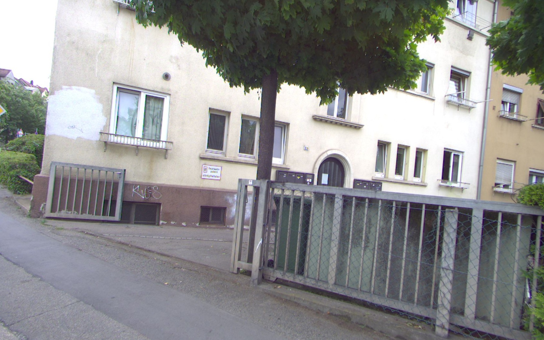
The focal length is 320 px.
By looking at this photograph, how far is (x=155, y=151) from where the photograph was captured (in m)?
7.56

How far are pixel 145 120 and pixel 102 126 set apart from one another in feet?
2.95

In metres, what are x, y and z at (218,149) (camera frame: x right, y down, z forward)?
(-1.41, -0.52, 8.40)

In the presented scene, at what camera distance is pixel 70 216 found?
6.70 metres

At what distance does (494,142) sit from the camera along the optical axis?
12.4 metres

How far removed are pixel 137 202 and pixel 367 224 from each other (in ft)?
19.0

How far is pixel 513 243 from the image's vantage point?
268 cm

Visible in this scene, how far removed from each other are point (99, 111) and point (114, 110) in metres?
0.33

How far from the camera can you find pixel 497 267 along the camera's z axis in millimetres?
2714

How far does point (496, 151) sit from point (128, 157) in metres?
13.3

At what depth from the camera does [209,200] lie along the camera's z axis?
7967 mm

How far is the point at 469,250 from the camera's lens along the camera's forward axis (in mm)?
2849

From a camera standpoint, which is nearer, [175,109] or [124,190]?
[124,190]

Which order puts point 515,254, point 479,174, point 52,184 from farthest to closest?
point 479,174
point 52,184
point 515,254

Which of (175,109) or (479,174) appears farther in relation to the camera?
(479,174)

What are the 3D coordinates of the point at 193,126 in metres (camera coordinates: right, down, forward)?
(-1.93, -1.04, 7.93)

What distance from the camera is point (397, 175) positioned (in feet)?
35.1

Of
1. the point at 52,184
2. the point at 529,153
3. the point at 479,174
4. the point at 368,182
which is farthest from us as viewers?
the point at 529,153

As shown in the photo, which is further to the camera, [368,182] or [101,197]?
[368,182]

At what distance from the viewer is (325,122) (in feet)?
30.7

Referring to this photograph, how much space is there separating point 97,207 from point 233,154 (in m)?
3.29

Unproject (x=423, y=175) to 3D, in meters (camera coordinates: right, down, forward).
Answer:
(5.43, 0.20, 11.09)

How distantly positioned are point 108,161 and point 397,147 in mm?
8436
